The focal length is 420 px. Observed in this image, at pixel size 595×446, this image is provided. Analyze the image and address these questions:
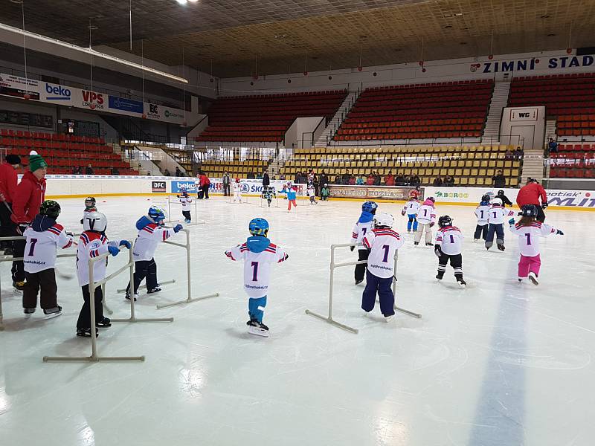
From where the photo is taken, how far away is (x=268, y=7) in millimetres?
14891

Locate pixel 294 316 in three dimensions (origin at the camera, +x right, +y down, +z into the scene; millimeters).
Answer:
(-26, 940, 4273)

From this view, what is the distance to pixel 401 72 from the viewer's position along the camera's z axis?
30.0 m

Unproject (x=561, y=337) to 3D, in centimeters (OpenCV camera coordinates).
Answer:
(239, 104, 384)

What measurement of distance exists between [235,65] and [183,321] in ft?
96.5

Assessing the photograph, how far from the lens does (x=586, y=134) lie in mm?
20984

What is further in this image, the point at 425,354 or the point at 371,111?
the point at 371,111

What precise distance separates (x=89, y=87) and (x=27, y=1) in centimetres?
1106

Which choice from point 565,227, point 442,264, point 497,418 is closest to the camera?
point 497,418

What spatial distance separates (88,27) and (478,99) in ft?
70.6

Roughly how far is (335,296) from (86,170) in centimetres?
1931

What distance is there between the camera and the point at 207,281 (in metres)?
5.50

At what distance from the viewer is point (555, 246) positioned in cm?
875

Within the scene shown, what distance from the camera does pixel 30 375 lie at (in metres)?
2.95

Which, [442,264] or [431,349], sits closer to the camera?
[431,349]

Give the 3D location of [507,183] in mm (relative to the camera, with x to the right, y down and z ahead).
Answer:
(9499, -1765, 19188)

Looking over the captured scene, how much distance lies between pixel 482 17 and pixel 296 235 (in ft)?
52.9

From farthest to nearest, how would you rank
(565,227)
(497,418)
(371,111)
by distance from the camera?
(371,111) > (565,227) > (497,418)

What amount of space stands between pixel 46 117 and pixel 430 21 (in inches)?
838

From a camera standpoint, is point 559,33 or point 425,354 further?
point 559,33

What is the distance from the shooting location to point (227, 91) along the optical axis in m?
35.6

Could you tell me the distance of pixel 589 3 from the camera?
1747 cm

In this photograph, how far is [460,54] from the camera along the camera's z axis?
88.9 feet
